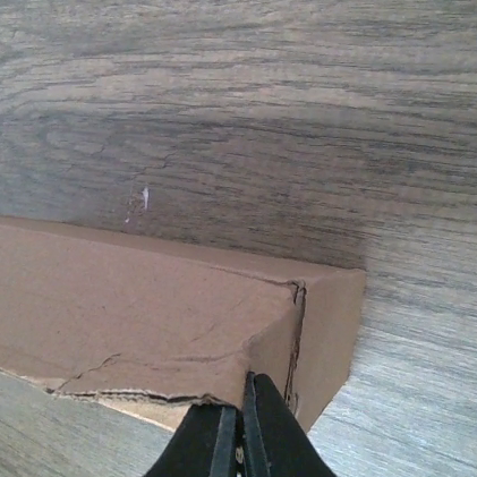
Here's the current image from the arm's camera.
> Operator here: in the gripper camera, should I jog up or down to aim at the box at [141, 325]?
up
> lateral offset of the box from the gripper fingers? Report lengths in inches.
left by 0.9 in
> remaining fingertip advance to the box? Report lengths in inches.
about 0.5 in
